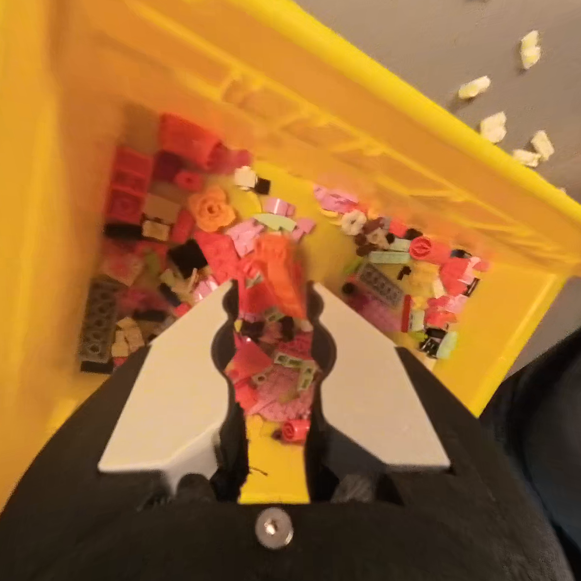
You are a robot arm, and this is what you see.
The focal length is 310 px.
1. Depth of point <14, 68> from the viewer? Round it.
Approx. 6 cm.
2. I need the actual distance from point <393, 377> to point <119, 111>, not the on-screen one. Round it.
Approx. 15 cm.
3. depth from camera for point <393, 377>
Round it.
Approx. 8 cm.
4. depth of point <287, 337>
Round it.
Approx. 20 cm.
